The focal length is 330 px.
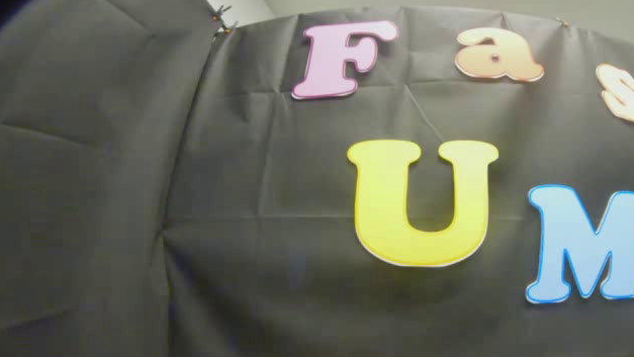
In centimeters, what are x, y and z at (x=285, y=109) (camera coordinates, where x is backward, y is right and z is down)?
(-88.8, -9.2, -22.0)

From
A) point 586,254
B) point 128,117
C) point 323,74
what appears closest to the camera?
point 586,254

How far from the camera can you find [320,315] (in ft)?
2.275

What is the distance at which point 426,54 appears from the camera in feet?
2.742

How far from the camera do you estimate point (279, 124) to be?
0.876 metres

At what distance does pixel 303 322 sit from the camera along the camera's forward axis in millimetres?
700

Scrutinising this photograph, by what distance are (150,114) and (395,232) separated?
761 mm

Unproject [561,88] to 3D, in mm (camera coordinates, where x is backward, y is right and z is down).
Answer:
(-690, 642, -341)

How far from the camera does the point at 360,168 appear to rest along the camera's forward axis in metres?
0.765

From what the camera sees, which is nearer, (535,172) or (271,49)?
(535,172)

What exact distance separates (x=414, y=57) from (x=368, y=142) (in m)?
0.334

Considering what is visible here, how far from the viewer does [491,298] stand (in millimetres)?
592

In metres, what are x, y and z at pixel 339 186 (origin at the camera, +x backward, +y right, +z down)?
(-0.771, 0.053, 0.022)

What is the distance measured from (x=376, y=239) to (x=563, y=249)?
45.4 cm

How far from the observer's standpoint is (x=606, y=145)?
0.614 metres

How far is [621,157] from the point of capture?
59.1 cm

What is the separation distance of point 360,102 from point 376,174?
0.782 ft

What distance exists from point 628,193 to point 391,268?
26.91 inches

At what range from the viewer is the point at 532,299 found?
56.2cm

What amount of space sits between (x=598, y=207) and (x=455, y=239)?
40.7cm

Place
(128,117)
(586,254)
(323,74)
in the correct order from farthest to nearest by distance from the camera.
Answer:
(323,74) → (128,117) → (586,254)

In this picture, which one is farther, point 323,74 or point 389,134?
point 323,74

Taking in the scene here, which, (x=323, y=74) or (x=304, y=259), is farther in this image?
(x=323, y=74)
